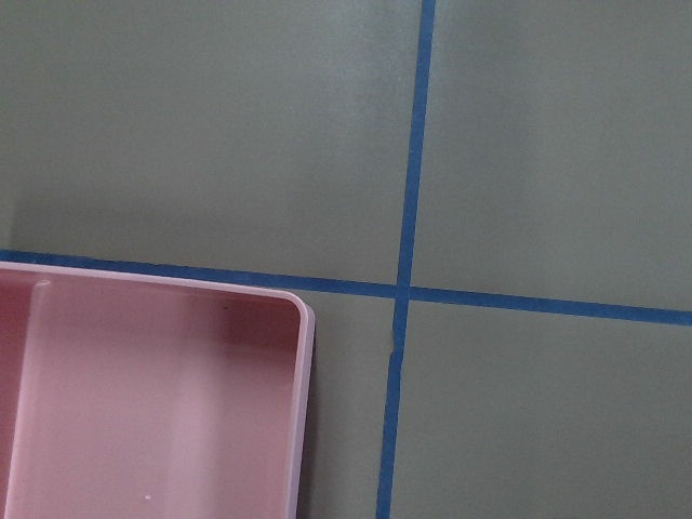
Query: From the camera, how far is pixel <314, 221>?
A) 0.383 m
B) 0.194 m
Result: A)
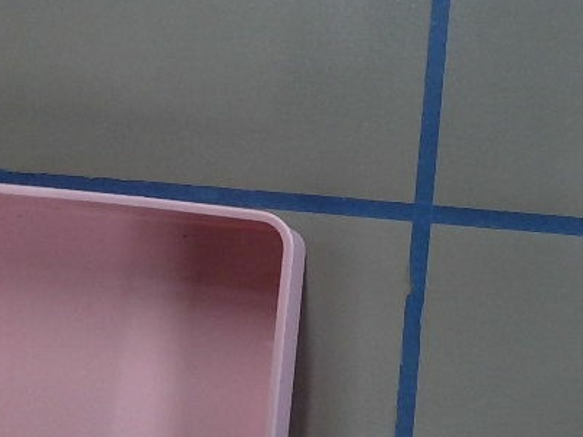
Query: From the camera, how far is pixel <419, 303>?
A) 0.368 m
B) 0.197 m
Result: A)
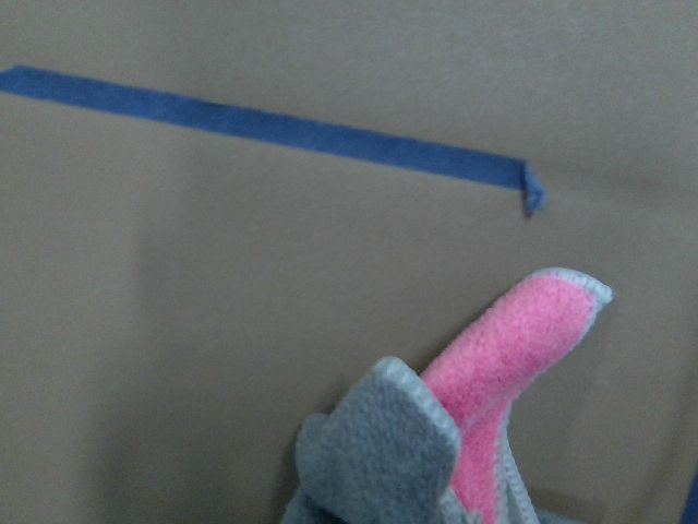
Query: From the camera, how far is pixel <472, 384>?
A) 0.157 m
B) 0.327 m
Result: A)
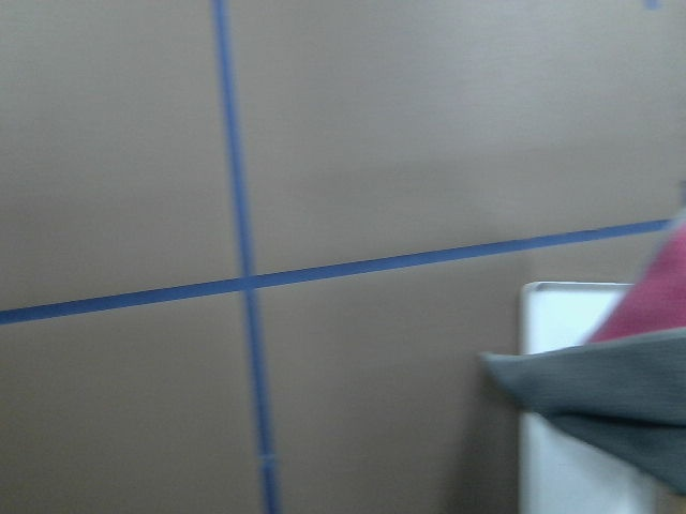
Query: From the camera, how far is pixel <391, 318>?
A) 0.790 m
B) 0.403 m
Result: B)
